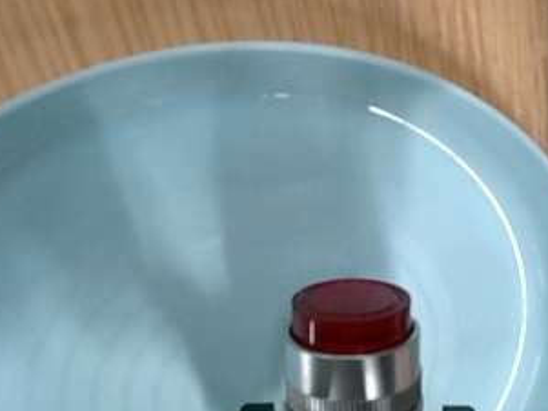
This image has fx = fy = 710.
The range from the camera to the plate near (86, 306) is 16.5 centimeters.
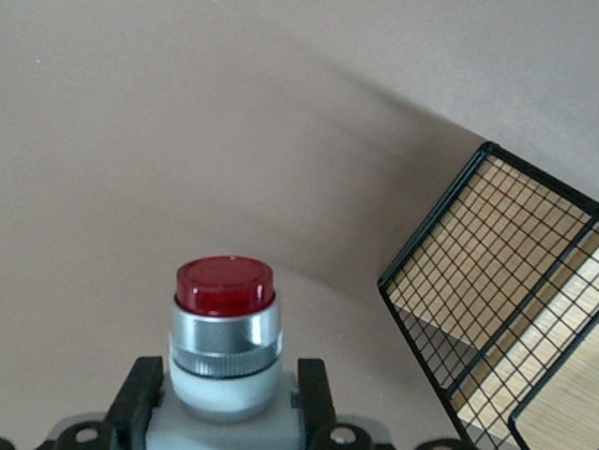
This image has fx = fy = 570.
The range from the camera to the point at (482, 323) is 40.9 centimeters.
